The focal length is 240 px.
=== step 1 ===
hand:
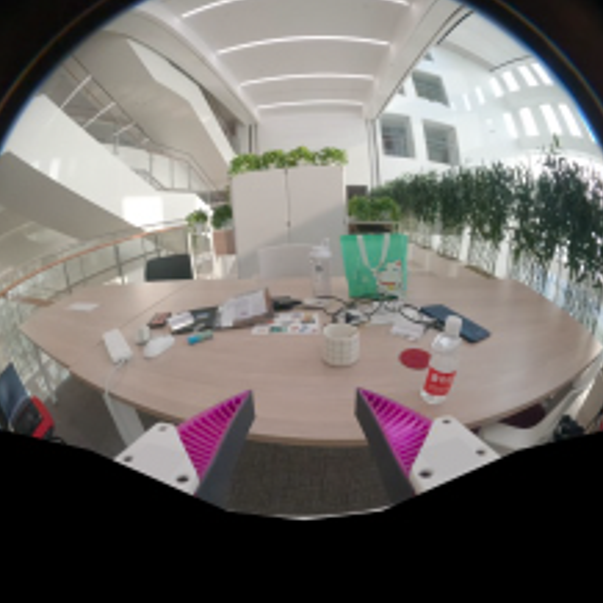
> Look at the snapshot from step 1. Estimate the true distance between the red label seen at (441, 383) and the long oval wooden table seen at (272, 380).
Close to 35 cm.
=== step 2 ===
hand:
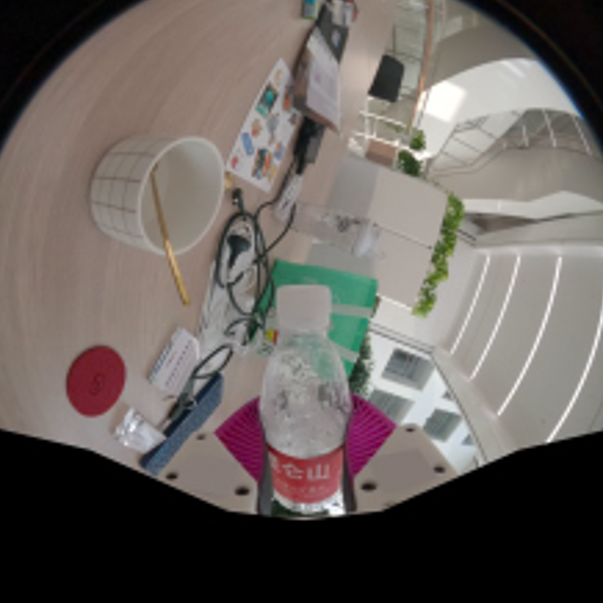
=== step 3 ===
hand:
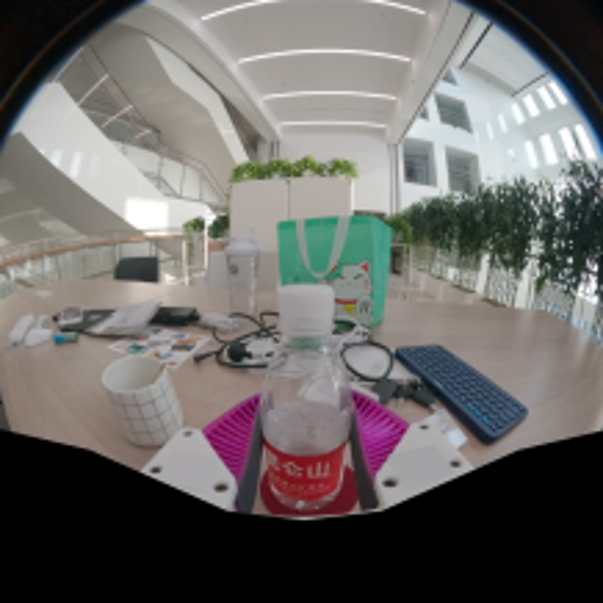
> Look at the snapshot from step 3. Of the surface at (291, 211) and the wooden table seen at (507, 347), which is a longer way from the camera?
The surface at (291, 211) is deeper.
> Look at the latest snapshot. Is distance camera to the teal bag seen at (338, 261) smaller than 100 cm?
yep
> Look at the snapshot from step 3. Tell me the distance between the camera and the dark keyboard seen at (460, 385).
Close to 29 cm.
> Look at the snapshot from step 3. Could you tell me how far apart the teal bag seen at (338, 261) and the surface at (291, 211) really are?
Roughly 246 cm.
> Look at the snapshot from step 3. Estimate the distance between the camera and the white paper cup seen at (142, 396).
Looks like 17 cm.
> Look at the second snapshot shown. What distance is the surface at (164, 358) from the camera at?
Approximately 26 cm.
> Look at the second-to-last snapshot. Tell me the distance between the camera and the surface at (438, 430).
I'd say 511 cm.
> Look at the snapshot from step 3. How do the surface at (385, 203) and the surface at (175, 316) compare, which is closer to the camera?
That would be the surface at (175, 316).
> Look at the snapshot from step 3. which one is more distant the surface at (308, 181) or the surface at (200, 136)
The surface at (200, 136) lies farther out.
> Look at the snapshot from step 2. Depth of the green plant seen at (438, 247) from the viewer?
That's 251 cm.
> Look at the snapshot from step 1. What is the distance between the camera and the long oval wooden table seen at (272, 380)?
The long oval wooden table seen at (272, 380) sits about 51 cm away.
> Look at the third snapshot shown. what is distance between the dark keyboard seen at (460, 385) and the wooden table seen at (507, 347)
Roughly 30 cm.
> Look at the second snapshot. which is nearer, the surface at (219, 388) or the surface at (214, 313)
That would be the surface at (214, 313).
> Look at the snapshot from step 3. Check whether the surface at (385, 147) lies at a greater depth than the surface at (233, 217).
yep
